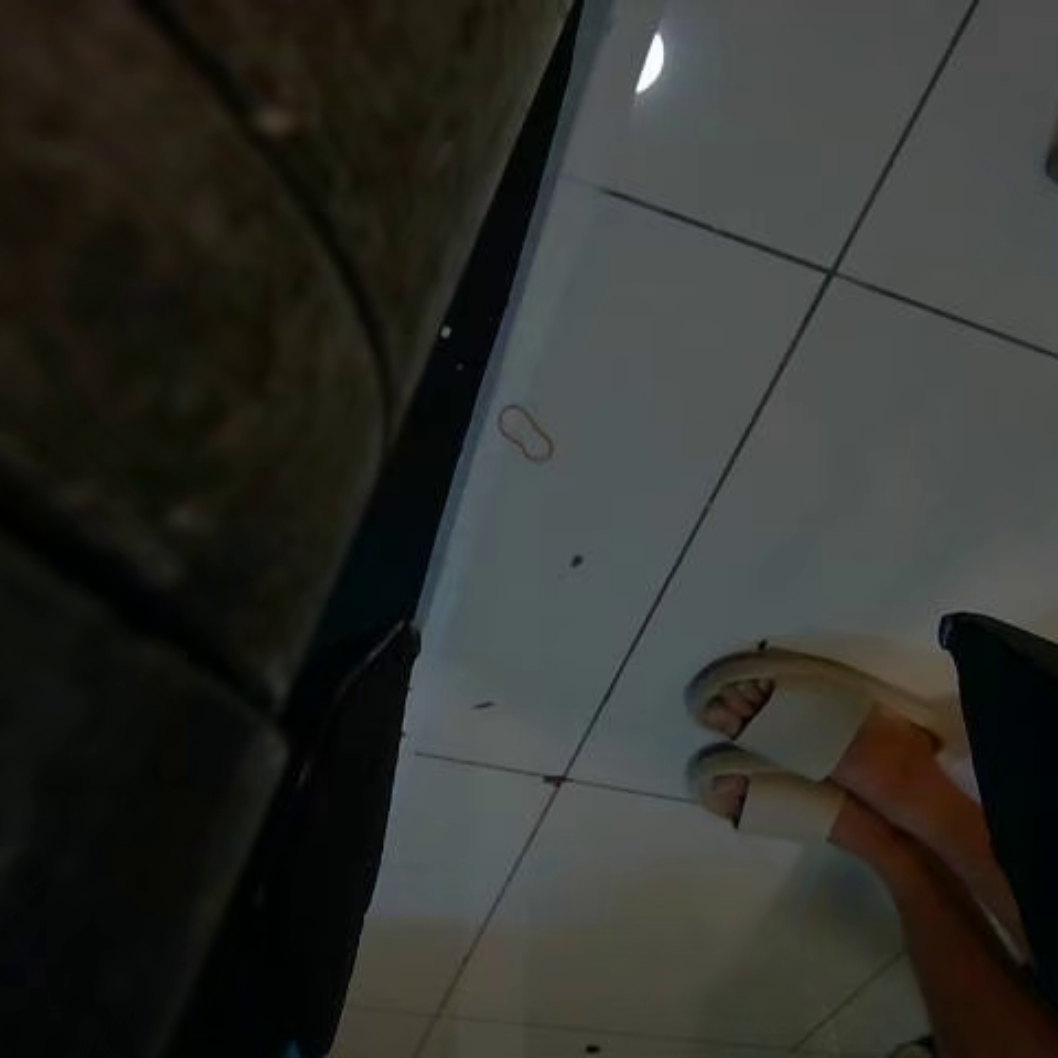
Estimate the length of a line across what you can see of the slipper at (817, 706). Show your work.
Actual size: about 10.5 cm
Endpoints: (791, 768), (836, 662)
Size in the image = sqrt((836 - 791)^2 + (768 - 662)^2) = 115 px
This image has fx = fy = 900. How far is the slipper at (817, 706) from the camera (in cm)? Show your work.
Depth = focal length * actual size / size in the image = 900 * 10.5 / 115 = 82.2 cm
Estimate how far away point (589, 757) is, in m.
0.81
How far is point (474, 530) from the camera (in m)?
0.68
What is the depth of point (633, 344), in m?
0.58
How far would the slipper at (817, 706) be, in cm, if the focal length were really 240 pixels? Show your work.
Depth = focal length * actual size / size in the image = 240 * 10.5 / 115 = 21.9 cm
